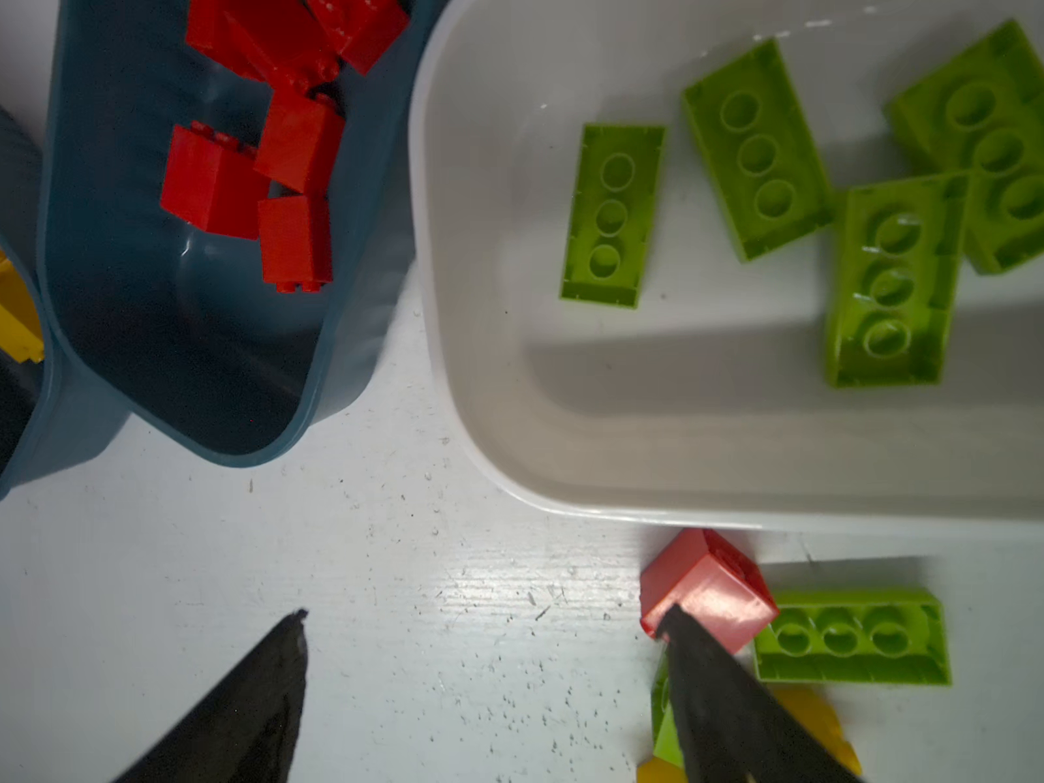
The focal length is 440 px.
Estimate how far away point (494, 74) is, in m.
0.152
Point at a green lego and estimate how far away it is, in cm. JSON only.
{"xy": [618, 167], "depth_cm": 17.0}
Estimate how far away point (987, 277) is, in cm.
15.2
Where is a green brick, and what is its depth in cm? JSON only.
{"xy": [740, 104], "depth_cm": 15.7}
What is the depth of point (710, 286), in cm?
17.7
